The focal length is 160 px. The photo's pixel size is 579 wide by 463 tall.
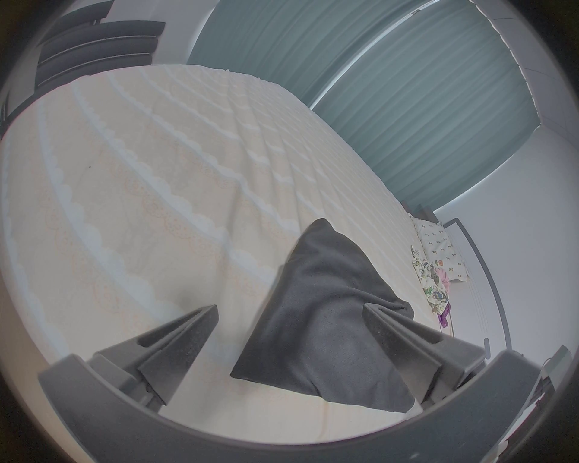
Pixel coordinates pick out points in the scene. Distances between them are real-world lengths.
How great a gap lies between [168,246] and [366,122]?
1667 mm

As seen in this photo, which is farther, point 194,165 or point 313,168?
point 313,168

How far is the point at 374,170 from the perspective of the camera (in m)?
1.439

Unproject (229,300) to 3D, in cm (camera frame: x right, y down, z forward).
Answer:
(-4.7, 5.5, 11.5)

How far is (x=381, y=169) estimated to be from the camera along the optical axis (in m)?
1.407

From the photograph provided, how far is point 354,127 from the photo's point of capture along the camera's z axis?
122.2cm

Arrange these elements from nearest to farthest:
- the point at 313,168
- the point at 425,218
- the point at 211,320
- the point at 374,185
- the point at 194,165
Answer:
the point at 211,320 → the point at 194,165 → the point at 313,168 → the point at 374,185 → the point at 425,218

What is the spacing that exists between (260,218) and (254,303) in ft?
0.302

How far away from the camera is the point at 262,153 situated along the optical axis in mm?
244

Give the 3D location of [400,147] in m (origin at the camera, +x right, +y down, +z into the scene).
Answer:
(1.073, -0.812, 1.201)

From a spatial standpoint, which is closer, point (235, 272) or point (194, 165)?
point (235, 272)

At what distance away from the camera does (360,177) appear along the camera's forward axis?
662 millimetres

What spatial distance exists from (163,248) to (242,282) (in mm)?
71

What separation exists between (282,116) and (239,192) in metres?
0.425

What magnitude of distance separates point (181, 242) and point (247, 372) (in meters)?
0.112

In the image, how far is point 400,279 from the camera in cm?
37.6

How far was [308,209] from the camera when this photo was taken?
0.248 meters

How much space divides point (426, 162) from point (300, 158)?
170.4cm

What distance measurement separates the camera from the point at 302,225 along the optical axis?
0.217 m

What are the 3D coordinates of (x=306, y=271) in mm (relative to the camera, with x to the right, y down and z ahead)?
(17, 39, 151)

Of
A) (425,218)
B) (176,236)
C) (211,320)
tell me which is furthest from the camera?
(425,218)

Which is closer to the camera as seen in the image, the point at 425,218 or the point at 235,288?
the point at 235,288

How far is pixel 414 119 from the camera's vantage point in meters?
0.976
